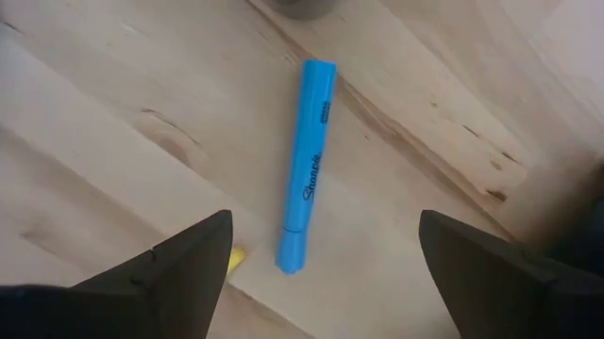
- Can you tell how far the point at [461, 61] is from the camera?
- approx. 17.8 cm
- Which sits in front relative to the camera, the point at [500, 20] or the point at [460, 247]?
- the point at [460, 247]
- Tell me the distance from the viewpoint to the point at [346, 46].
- approx. 17.0 cm
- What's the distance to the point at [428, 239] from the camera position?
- approx. 10.0 cm
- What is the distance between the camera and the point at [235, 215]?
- approx. 18.4 cm
